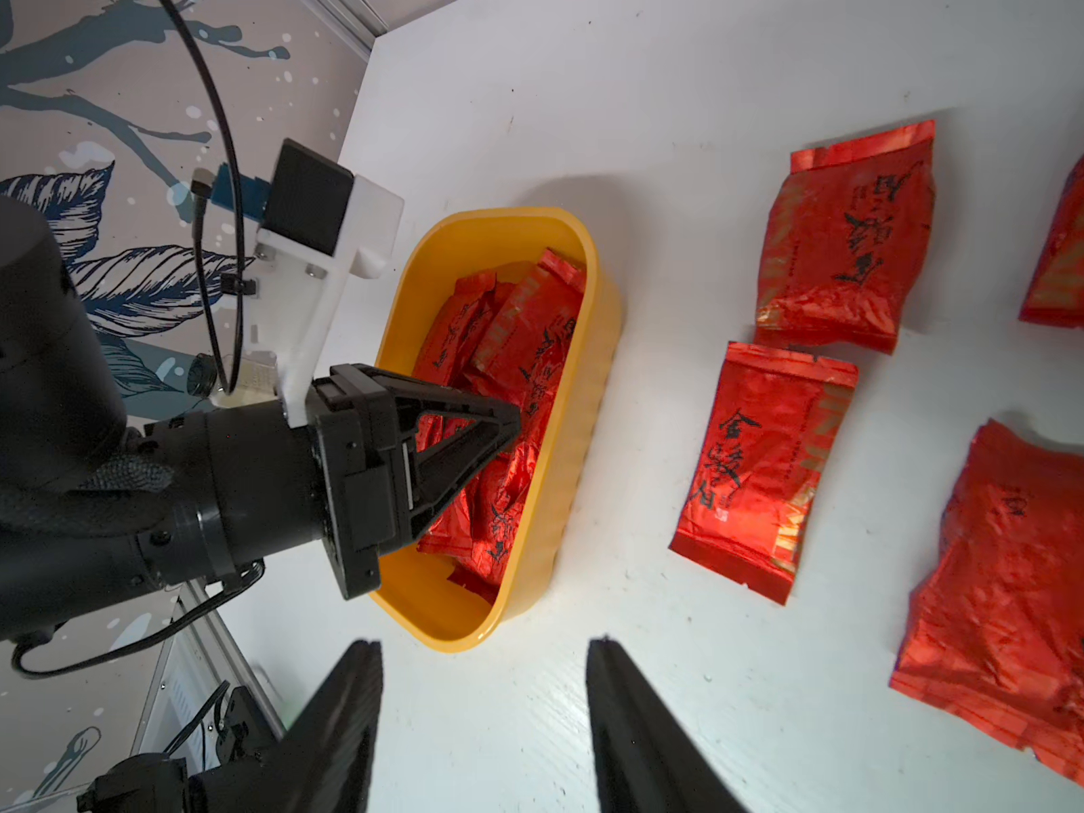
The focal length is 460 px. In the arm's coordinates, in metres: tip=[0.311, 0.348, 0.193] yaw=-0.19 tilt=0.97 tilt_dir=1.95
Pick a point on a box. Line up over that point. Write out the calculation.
Box: at (590, 421)
Going straight down, the gripper lands at: (704, 603)
Error right in the picture ≈ -0.049 m
Error up in the picture ≈ 0.094 m
Picture right, in the arm's axes = (cos(yaw), sin(yaw)) = (cos(-0.19), sin(-0.19)) = (0.982, -0.189)
Picture up, in the arm's axes = (-sin(yaw), cos(yaw)) = (0.189, 0.982)
Move = error right * picture right + error up * picture up = -0.049 * (0.982, -0.189) + 0.094 * (0.189, 0.982) = (-0.030, 0.102) m
Goal = tip + move = (0.311, 0.348) + (-0.030, 0.102) = (0.281, 0.450) m
Distance to move = sqrt((-0.030)^2 + 0.102^2) = 0.106 m
Lined up before the move (within 0.02 m)? 0.106 >= 0.02, so no
